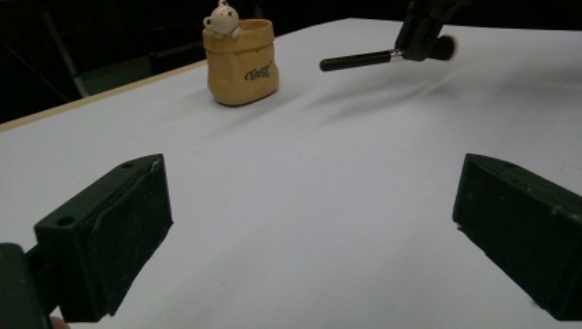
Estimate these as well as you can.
Compared with point x=21, y=207, is point x=240, y=296 farther from the camera? Return a boolean.
False
How far is point x=223, y=19 beyond point x=330, y=167 as seen from the camera (inches)? A rough figure will do. Don't use digits.
Two inches.
Estimate the distance between the camera and point x=448, y=295. Report lengths in inches. A rough figure will do. Don't use digits.
Six inches.
How far into the scene is point x=265, y=288, counting from the camera (inches)? A rough figure will do. Don't use digits.
Six inches.
